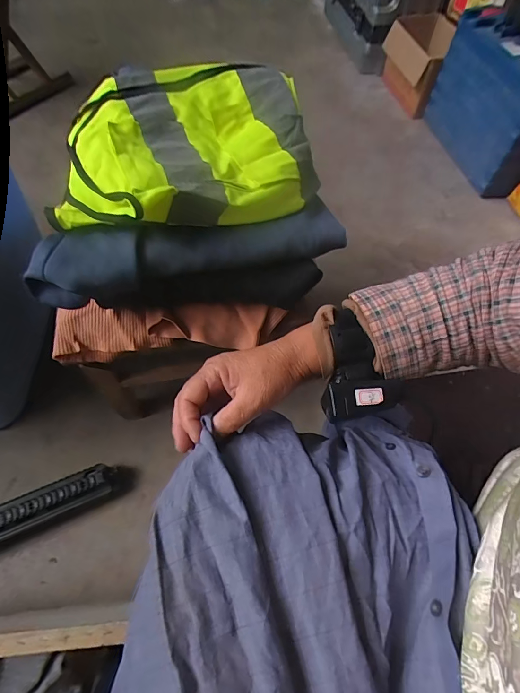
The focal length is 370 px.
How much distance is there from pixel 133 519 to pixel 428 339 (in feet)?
1.97

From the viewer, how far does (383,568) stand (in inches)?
11.28

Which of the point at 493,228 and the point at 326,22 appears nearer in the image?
the point at 493,228

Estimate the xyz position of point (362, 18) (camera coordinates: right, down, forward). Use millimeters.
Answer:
(405, -1292, 1463)

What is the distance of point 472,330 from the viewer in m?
0.32

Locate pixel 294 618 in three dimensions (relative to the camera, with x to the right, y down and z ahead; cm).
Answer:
(2.4, 18.9, 25.8)

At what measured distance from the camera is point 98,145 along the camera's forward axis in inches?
16.16

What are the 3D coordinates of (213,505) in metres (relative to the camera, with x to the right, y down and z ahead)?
(-0.035, 0.119, 0.278)

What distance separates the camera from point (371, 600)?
0.900ft

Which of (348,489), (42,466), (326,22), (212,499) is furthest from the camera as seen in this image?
(326,22)

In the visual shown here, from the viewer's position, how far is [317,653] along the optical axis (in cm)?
24.8

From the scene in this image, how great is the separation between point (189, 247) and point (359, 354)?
0.20m

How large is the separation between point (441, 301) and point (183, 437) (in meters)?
0.26

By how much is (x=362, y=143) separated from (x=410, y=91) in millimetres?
311

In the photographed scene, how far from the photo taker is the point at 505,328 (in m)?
0.30

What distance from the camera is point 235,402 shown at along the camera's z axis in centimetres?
32.1

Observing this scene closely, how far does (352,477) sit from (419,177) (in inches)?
47.56

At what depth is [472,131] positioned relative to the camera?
1.08 m

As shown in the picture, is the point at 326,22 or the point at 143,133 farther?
the point at 326,22

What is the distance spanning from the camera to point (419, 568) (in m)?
0.30

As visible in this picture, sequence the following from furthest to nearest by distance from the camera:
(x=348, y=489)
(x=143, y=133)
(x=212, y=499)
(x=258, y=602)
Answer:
(x=143, y=133) → (x=348, y=489) → (x=212, y=499) → (x=258, y=602)

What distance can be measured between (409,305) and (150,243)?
0.26m

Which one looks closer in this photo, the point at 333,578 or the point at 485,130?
the point at 333,578
